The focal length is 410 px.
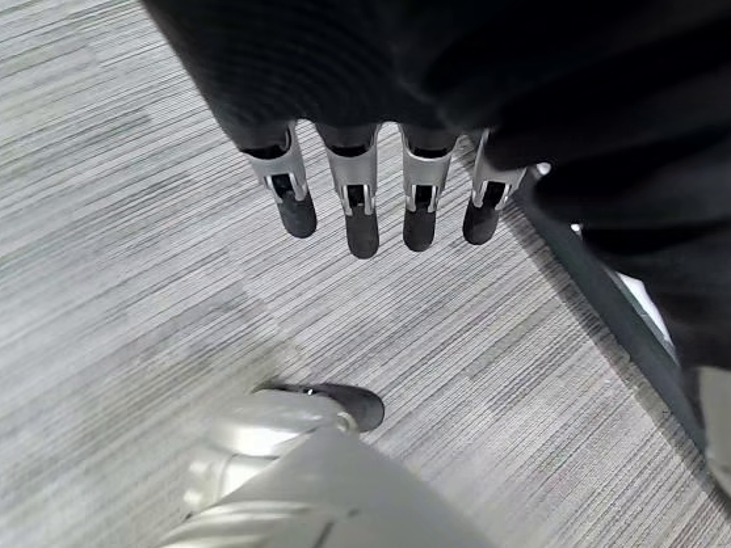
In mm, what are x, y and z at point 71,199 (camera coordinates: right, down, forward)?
(-391, -98, 579)

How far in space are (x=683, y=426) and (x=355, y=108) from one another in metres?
0.739

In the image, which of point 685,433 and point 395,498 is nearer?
point 395,498

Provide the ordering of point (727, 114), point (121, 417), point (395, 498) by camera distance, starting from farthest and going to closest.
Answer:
point (121, 417), point (395, 498), point (727, 114)

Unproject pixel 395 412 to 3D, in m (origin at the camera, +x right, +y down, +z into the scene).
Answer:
(0.040, 0.184, 0.534)

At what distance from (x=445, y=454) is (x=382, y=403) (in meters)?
0.106

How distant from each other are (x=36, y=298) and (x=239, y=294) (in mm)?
242

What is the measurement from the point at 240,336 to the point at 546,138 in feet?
1.743

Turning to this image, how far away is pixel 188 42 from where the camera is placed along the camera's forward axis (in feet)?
0.236

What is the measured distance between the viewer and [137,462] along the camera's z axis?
495 mm

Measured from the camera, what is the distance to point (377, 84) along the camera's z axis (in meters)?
0.074

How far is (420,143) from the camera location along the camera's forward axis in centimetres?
13.5

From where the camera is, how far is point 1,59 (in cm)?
62.5

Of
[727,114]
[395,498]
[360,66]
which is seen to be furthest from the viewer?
[395,498]

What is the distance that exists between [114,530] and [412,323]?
16.96 inches

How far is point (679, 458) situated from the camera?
0.562 meters

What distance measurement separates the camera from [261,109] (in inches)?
3.32

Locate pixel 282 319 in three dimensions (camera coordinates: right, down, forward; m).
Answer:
(-0.111, 0.062, 0.559)

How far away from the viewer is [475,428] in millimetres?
539

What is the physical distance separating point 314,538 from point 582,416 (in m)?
0.520

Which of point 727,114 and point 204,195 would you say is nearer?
point 727,114

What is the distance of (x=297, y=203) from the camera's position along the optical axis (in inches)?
6.39
